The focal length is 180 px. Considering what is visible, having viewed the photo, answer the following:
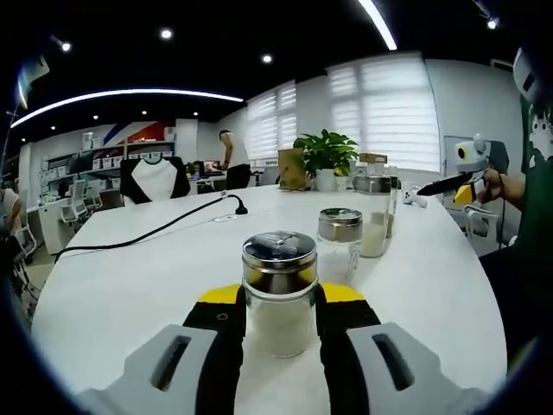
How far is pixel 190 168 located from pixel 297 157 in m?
2.52

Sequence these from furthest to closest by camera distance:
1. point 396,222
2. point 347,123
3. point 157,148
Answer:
point 157,148, point 347,123, point 396,222

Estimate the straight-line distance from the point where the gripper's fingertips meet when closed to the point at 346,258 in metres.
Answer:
0.07

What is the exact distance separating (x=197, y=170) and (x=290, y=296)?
10.972ft

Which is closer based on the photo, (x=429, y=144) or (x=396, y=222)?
(x=396, y=222)

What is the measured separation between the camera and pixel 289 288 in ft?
0.28

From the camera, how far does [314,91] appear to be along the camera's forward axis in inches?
105.50

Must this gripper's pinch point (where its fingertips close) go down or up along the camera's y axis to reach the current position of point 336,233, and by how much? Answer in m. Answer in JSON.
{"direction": "up", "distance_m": 0.025}

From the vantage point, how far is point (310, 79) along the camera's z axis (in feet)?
8.77

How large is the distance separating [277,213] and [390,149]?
88.40 inches

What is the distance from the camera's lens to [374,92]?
1.99 m

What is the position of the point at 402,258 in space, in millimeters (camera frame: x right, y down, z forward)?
(188, 83, 231)

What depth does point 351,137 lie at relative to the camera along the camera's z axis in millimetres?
2424

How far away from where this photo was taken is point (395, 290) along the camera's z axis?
0.16m

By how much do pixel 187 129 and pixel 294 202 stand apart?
16.716ft

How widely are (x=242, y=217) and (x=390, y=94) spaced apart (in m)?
2.63

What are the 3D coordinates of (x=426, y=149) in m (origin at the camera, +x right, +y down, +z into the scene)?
(1.842, -0.720, 1.694)

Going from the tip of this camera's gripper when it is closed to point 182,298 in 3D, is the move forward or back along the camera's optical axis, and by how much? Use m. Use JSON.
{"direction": "forward", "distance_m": 0.032}

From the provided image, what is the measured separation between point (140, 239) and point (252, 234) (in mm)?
244

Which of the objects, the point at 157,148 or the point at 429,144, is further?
the point at 157,148

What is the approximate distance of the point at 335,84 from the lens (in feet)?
7.80

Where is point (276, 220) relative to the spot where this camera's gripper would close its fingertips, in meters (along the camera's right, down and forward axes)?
(-0.011, -0.012, 0.328)

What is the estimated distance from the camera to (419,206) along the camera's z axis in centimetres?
58.9

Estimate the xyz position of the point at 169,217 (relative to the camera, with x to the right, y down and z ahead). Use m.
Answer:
(-0.347, 0.037, 0.480)

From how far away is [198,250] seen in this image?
27.9 centimetres

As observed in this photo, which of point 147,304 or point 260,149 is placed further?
point 260,149

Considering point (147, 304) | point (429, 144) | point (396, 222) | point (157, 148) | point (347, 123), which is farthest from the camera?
point (157, 148)
